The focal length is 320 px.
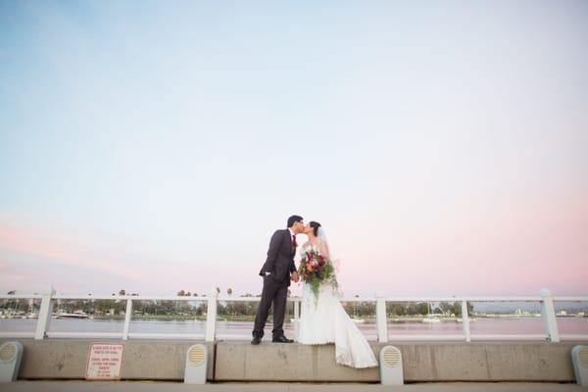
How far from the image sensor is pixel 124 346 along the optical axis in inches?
219

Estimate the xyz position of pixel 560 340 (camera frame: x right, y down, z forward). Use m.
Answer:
(4.73, 2.57, 5.76)

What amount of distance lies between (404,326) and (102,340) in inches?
656

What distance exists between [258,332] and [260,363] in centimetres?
46

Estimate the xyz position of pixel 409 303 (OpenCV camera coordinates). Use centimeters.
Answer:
(208, 194, 584)

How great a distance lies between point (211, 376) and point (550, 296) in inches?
238

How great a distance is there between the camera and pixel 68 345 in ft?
18.3

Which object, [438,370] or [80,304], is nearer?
[438,370]

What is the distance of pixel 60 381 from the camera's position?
5352mm

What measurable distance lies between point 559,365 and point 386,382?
2930mm

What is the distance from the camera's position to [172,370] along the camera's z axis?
5.41 meters

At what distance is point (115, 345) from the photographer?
5.53 m

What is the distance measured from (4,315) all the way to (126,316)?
2.91m

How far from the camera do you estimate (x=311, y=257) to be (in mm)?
5660

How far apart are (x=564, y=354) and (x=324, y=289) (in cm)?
407

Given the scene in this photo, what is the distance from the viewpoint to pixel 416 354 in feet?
17.6

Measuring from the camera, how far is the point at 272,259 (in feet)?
18.6

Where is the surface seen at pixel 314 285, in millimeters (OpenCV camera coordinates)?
(341, 1523, 5500)

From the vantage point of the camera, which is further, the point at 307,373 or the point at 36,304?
the point at 36,304

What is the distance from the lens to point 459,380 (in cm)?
527

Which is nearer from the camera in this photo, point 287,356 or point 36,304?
point 287,356
